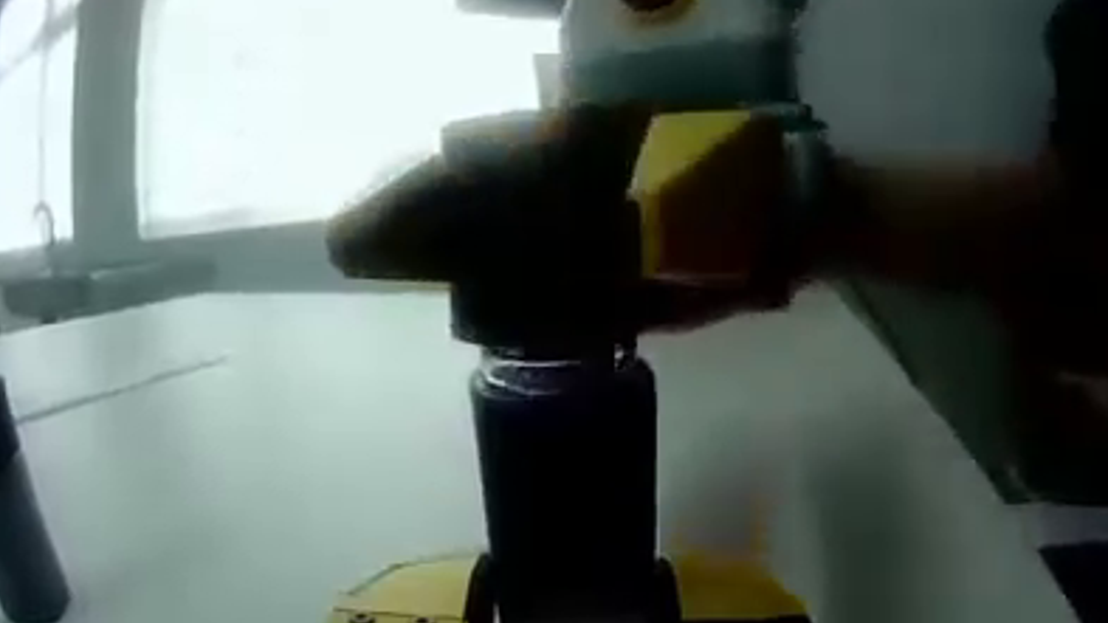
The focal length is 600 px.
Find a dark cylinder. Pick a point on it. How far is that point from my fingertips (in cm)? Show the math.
Where the fingertips would meet: at (530, 531), depth: about 12.4 cm
Dark cylinder: at (565, 429), depth: about 9.0 cm
Ahead = object depth - fingertip depth = 9.0 - 12.4 = -3.4 cm
Right of the fingertips: about 0.6 cm
Down from the fingertips: about -3.1 cm
Straight-line distance = sqrt(ahead^2 + right^2 + down^2) = sqrt((-3.4)^2 + 0.6^2 + (-3.1)^2) = 4.6 cm
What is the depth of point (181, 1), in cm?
168.3
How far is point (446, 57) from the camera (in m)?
1.363
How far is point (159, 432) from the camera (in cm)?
32.1
